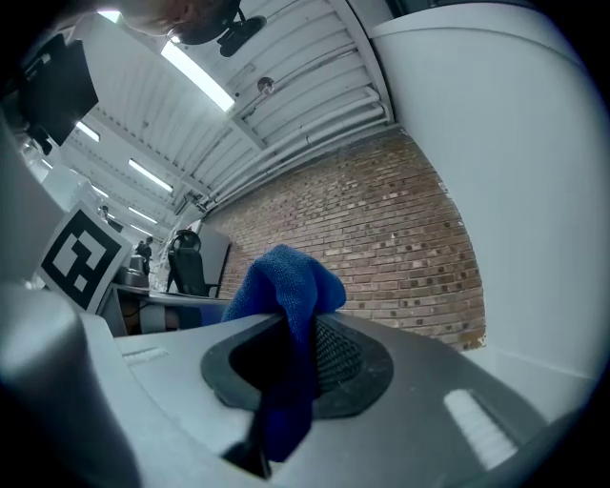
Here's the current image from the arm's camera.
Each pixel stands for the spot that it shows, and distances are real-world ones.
Next, the distance between the spot at pixel (237, 259) and the spot at pixel (334, 184). Roughly is fine.
=> 147cm.
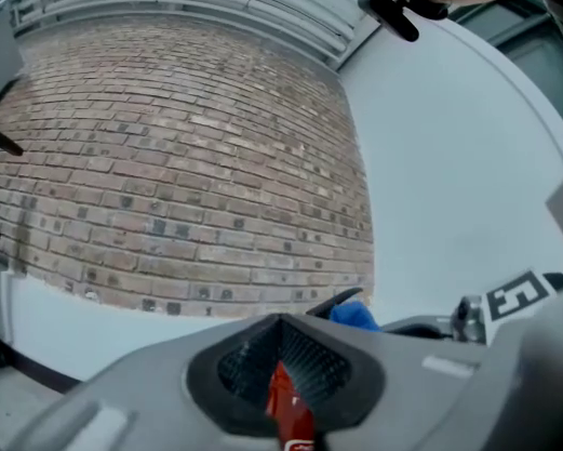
Next, the distance between the spot at pixel (225, 243) and the spot at pixel (377, 115). Roughly is fine.
=> 132cm.
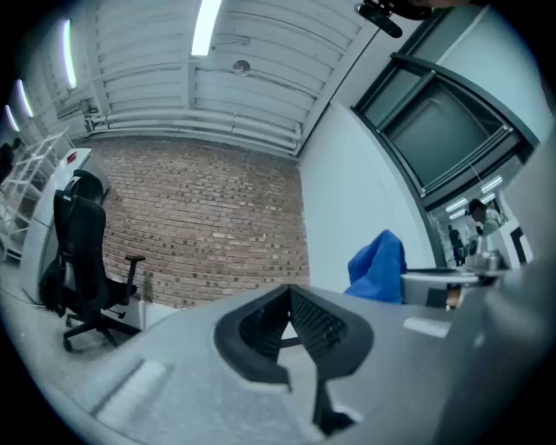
Next, the distance between the spot at pixel (241, 178) and the spot at pixel (211, 300). Roughly is fine.
=> 135cm.
